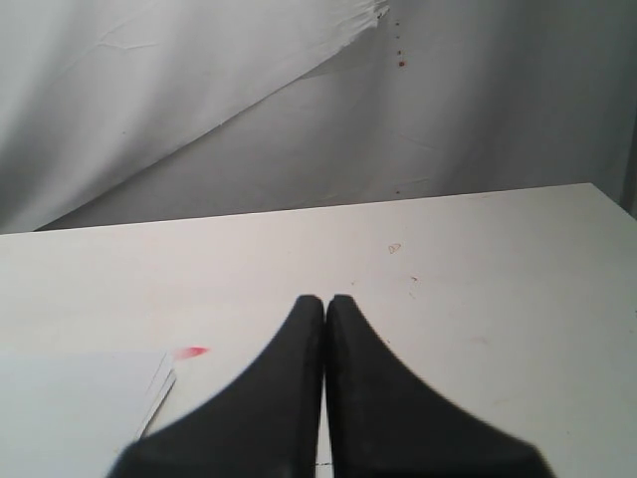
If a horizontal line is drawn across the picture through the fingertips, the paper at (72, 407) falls below it.
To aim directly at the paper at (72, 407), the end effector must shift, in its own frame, down.
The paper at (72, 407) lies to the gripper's left.
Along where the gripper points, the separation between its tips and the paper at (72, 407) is 22.1 centimeters.
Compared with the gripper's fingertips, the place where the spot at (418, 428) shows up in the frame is lower.
